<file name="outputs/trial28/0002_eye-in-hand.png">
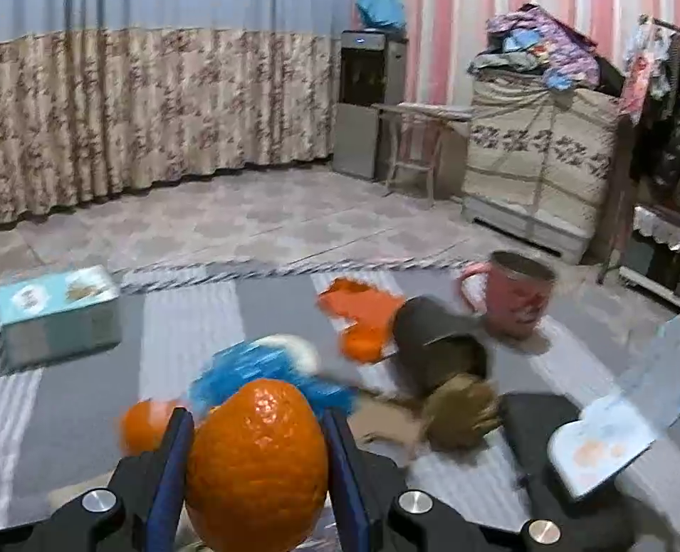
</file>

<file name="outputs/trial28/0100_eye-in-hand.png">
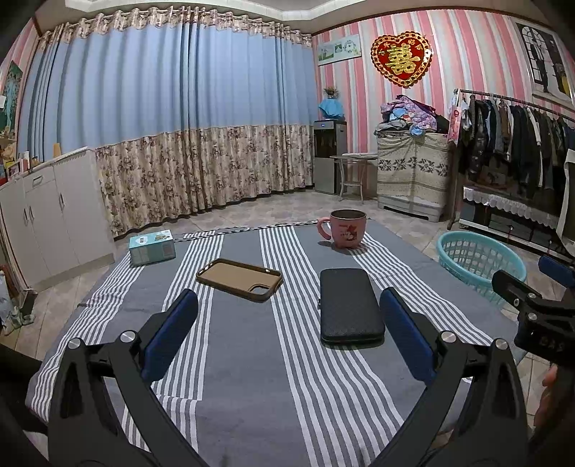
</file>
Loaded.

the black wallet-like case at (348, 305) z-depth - 0.9 feet
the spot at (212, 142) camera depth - 7.3 feet
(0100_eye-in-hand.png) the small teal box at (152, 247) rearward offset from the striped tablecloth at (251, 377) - 0.7 feet
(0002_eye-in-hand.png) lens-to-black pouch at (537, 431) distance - 0.9 feet
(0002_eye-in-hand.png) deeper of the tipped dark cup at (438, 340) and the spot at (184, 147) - the spot at (184, 147)
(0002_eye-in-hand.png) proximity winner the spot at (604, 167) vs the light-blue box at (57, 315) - the light-blue box at (57, 315)
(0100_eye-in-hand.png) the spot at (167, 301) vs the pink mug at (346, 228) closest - the spot at (167, 301)
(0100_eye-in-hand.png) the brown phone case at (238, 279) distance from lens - 1.2 feet
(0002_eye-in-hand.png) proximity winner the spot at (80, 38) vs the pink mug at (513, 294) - the pink mug at (513, 294)
